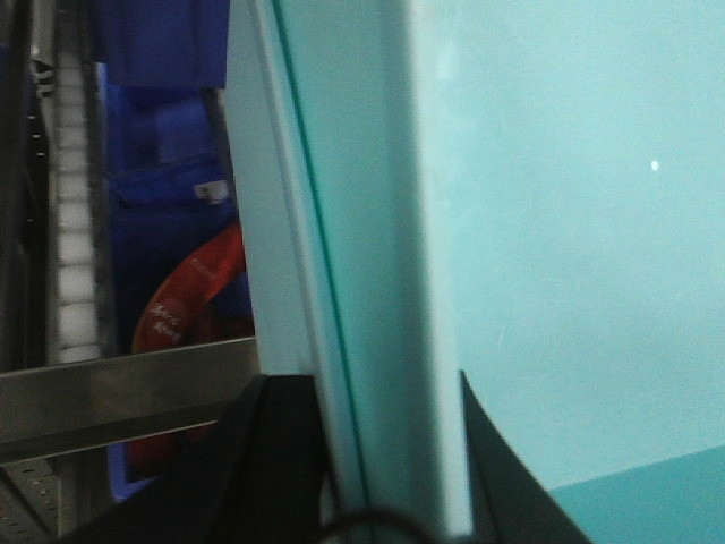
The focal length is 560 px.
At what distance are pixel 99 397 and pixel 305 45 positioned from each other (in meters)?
0.358

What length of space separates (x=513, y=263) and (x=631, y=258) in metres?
0.057

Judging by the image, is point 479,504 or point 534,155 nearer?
point 479,504

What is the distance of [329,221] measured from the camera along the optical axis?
3.92 inches

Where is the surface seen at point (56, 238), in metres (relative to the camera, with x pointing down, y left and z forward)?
(-0.008, 0.242, 0.472)

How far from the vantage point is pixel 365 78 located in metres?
0.083

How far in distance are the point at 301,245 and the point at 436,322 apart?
0.130ft

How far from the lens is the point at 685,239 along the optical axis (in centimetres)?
22.6

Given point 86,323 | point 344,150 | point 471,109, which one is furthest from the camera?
point 86,323

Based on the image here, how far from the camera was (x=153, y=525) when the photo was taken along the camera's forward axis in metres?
0.065

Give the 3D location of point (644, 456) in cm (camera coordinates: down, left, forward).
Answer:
(8.0, -11.3, 21.7)

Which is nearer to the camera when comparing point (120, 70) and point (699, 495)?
point (699, 495)

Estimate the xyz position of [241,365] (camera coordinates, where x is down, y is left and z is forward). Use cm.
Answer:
(8.6, 7.7, 41.2)

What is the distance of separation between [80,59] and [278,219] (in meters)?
0.694

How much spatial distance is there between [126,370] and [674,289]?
33.6cm

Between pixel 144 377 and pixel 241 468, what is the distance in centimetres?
34.6

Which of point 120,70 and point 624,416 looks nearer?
point 624,416

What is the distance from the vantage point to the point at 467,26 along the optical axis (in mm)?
185

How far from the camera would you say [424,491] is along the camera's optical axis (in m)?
0.074

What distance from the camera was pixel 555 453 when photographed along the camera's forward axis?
0.662ft

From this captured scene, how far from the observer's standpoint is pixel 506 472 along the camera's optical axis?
7.6 cm

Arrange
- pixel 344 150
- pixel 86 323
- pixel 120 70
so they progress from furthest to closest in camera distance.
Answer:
pixel 120 70, pixel 86 323, pixel 344 150

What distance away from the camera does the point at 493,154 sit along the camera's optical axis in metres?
0.188
